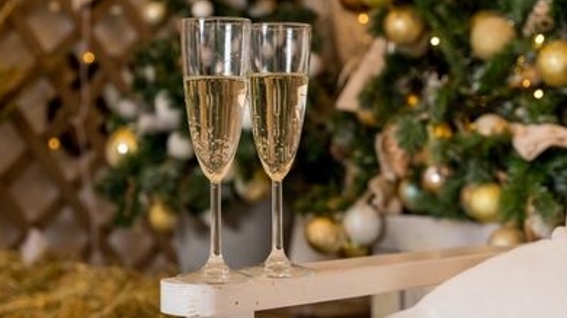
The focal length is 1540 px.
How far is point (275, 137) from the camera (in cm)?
144.3
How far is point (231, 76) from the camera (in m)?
1.401
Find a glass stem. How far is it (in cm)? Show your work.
Location: (215, 222)
Opposite edges: (215, 183), (215, 257)
Size in the image = 257 − 183 = 74 px
Real size ≈ 6.9 cm
Distance = focal length × real size ÷ size in the image = 1540 × 6.9 ÷ 74 = 143.6 cm
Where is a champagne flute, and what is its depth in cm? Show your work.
Location: (214, 113)
Opposite edges: (214, 18), (214, 282)
Size in the image = 282 − 18 = 264 px
Real size ≈ 24.1 cm
Distance = focal length × real size ÷ size in the image = 1540 × 24.1 ÷ 264 = 140.6 cm
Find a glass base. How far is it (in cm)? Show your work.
Location: (212, 273)
Opposite edges: (176, 278), (242, 273)
Size in the image = √((242 − 176)² + (278 − 273)²) = 66 px
Real size ≈ 6.1 cm
Distance = focal length × real size ÷ size in the image = 1540 × 6.1 ÷ 66 = 142.3 cm
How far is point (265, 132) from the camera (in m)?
1.443
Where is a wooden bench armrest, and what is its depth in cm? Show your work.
Location: (322, 283)
Opposite edges: (162, 307), (502, 251)
Size in the image = √((502 − 162)² + (307 − 251)²) = 345 px
Real size ≈ 33.3 cm
Distance = focal length × real size ÷ size in the image = 1540 × 33.3 ÷ 345 = 148.6 cm
